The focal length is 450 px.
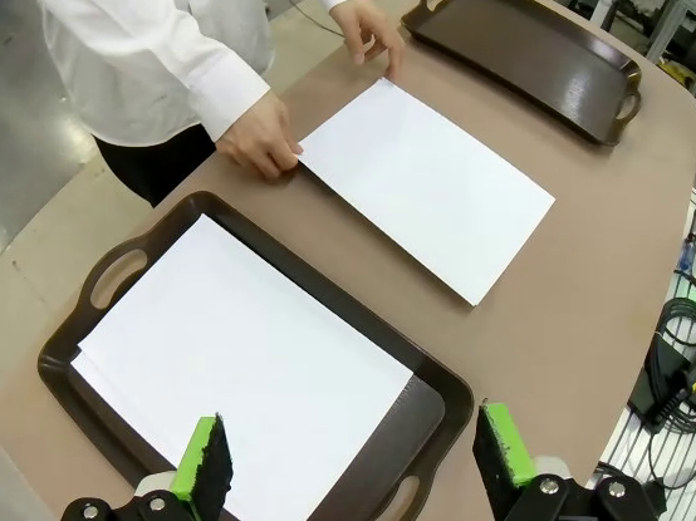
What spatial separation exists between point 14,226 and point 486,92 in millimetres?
1746

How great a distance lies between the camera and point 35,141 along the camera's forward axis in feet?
5.461

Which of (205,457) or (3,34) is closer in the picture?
(205,457)

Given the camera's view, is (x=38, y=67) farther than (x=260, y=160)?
Yes

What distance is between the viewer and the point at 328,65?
0.639 meters

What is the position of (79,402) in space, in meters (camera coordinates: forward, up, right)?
(0.413, -0.149, -0.290)

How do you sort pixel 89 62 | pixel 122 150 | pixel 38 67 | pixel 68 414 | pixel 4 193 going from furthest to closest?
pixel 38 67 → pixel 4 193 → pixel 122 150 → pixel 89 62 → pixel 68 414

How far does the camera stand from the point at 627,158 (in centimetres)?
61.0

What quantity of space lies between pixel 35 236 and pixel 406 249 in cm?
157.4

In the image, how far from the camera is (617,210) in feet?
1.851

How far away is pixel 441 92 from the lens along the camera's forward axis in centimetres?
62.7

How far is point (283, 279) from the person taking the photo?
0.486 m

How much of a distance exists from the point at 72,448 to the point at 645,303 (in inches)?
28.05

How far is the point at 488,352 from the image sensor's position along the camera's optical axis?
0.468m

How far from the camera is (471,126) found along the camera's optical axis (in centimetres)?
60.2

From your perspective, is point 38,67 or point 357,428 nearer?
point 357,428

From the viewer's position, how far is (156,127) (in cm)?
60.3

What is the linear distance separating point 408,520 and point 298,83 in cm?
56.9

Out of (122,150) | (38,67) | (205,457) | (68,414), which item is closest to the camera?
(205,457)

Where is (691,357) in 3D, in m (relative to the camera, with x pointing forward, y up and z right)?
(0.605, -0.151, 0.590)

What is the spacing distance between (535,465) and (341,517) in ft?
1.143

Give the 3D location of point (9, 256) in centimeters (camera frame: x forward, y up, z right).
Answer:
(140.5, 4.1, -130.0)

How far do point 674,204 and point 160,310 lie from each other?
0.744 metres
